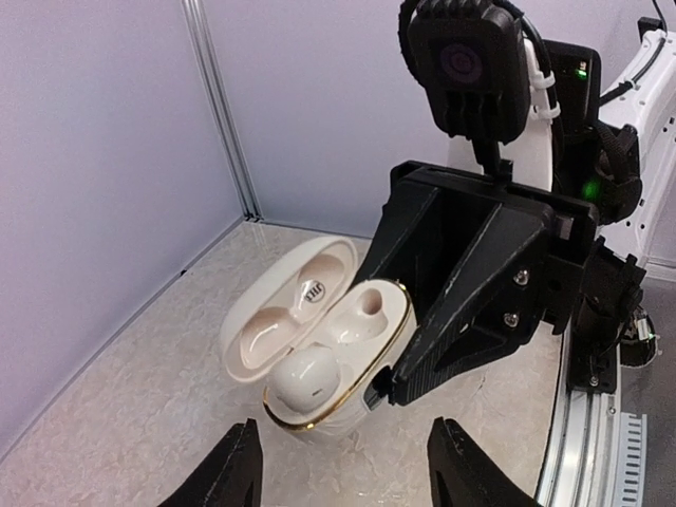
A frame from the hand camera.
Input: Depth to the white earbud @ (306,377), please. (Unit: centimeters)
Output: 8.7
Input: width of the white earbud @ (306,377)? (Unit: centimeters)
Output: 1.8
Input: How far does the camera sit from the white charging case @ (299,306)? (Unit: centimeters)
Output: 10.6
